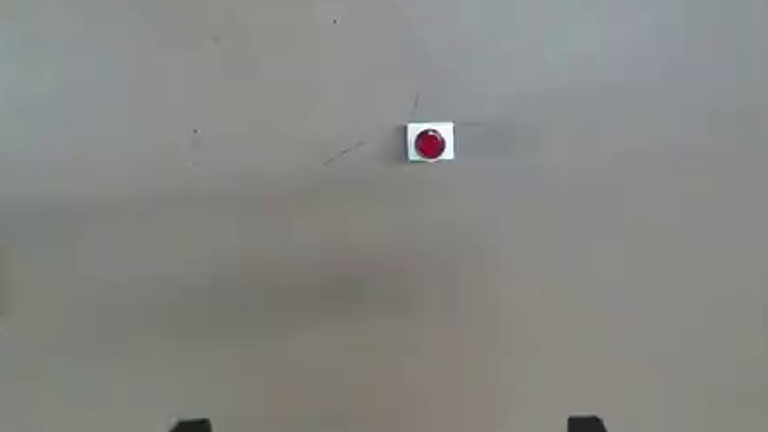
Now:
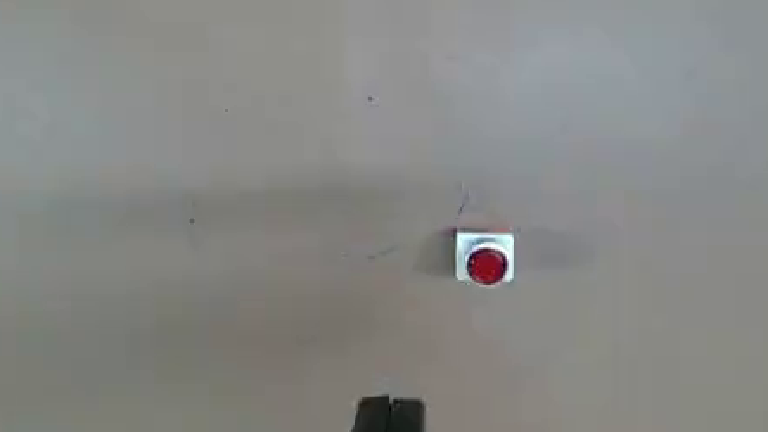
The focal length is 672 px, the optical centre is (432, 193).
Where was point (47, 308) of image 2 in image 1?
[78, 208]
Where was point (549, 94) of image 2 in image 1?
[478, 6]
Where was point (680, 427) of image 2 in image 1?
[600, 276]
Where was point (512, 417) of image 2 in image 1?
[464, 275]
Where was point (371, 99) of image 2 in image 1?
[332, 18]
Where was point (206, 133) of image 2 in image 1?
[199, 55]
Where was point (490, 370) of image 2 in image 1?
[444, 238]
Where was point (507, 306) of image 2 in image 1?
[454, 184]
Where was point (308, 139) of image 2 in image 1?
[283, 54]
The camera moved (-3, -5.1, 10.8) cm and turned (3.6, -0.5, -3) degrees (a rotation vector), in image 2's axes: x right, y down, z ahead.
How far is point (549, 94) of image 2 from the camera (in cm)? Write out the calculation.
In image 1: (478, 6)
Lens distortion: small
Without the rotation = (478, 6) rotated by (-3.6, 0.5, 3) degrees = (492, 53)
Disparity in x = 492 − 549 = -57 px
Pixels from centre = 492 − 432 = 60 px
Depth = (focal length × move right − pixels from centre × move ahead) ÷ disparity = (672 × (-3) − 60 × 10.8) ÷ (-57) = (-2016 − 648) ÷ (-57) = -2664 ÷ (-57) = 46.7 cm
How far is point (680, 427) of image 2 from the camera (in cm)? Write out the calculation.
In image 1: (600, 276)
Lens distortion: small
Without the rotation = (600, 276) rotated by (-3.6, 0.5, 3) degrees = (602, 328)
Disparity in y = 328 − 427 = -99 px
Pixels from centre = 328 − 193 = 135 px
Depth = (focal length × move down − pixels from centre × move ahead) ÷ disparity = (672 × (-5.1) − 135 × 10.8) ÷ (-99) = (-3427.2 − 1458) ÷ (-99) = -4885.2 ÷ (-99) = 49.3 cm
